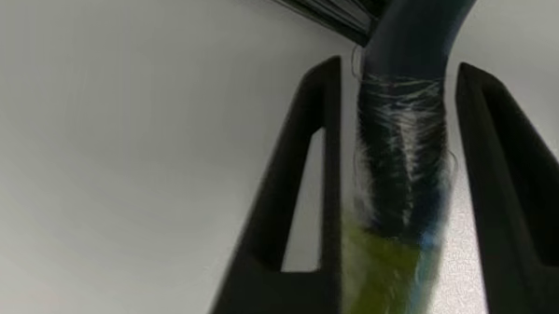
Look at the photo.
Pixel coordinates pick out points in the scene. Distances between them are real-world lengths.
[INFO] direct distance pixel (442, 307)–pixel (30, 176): 11.0 centimeters
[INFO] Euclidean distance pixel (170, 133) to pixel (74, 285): 4.7 centimeters
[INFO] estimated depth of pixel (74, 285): 16.4 centimeters
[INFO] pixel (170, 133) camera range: 15.3 centimeters
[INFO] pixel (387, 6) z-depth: 11.2 centimeters
